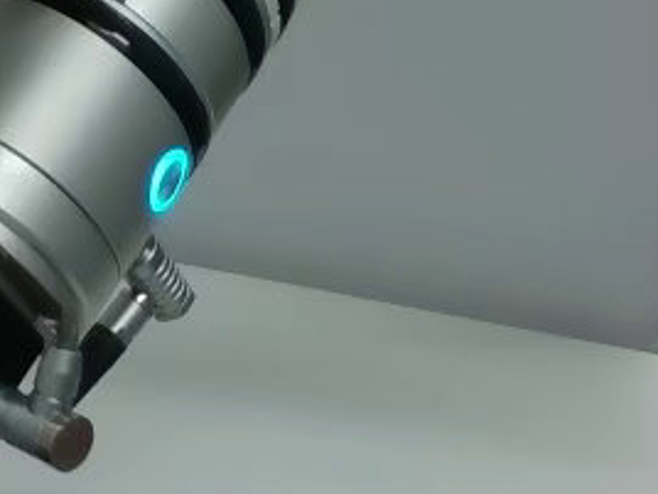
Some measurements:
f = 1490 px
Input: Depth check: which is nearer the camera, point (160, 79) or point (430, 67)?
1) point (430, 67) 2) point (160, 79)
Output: 2
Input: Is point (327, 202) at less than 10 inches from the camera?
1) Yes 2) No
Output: 2
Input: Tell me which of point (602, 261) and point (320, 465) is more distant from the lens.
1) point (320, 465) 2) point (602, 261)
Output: 2
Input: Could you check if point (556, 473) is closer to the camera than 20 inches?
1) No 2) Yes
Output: 1
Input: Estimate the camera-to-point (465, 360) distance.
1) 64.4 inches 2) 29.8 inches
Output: 2
